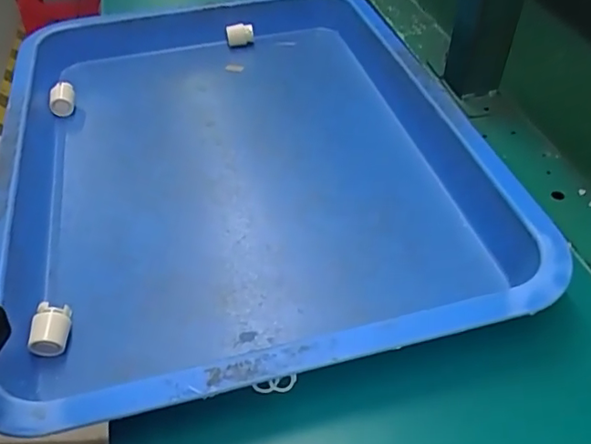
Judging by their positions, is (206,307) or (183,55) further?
(183,55)

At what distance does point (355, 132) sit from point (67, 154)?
0.243 meters

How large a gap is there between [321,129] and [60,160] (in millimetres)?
220

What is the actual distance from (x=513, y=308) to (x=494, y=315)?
0.036 ft

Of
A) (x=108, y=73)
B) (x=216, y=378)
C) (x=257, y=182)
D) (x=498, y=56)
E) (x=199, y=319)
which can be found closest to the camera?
(x=216, y=378)

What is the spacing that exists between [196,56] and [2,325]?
387 millimetres

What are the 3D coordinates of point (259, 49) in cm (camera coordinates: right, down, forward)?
(-3.7, -17.7, 56.9)

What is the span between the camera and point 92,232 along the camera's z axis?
1.315 ft

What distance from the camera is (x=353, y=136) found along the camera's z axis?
465 mm

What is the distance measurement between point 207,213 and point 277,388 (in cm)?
14.4

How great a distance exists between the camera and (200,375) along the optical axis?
0.903 feet

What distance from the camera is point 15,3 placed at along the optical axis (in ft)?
7.479

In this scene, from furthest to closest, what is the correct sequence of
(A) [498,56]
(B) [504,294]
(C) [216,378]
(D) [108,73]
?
(D) [108,73], (A) [498,56], (B) [504,294], (C) [216,378]

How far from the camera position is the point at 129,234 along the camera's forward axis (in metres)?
0.395

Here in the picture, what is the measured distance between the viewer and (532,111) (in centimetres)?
49.5

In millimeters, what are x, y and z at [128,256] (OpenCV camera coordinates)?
(-114, 24, 378)

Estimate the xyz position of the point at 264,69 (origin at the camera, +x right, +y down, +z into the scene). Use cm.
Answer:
(-3.0, -14.9, 54.0)

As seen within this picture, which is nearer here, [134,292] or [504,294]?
[504,294]

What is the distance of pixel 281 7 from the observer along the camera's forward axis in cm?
60.2

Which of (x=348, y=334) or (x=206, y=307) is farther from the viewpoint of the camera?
(x=206, y=307)

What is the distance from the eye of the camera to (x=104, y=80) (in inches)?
21.60

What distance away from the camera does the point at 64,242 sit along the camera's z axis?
0.394m
